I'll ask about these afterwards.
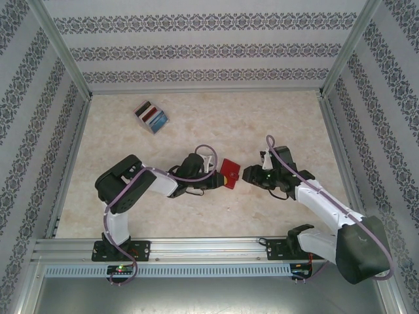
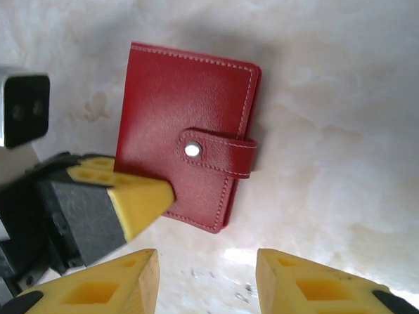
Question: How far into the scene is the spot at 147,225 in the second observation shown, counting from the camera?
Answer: Roughly 0.165 metres

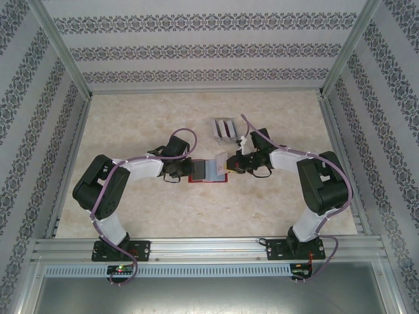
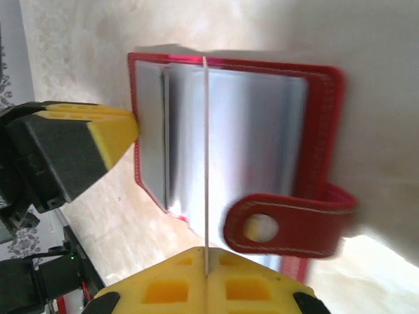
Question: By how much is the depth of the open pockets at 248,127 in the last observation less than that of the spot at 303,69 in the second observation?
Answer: 0.027 metres

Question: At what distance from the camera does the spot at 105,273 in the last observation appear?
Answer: Roughly 0.390 metres

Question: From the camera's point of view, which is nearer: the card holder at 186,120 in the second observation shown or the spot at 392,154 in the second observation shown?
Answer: The spot at 392,154 in the second observation shown

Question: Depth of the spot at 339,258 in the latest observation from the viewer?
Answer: Roughly 0.106 metres

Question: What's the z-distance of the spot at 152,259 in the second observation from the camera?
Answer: Roughly 0.085 metres

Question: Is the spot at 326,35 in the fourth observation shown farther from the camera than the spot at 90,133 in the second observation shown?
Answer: No

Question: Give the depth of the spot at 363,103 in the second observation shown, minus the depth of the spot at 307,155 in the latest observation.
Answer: 0.026 metres

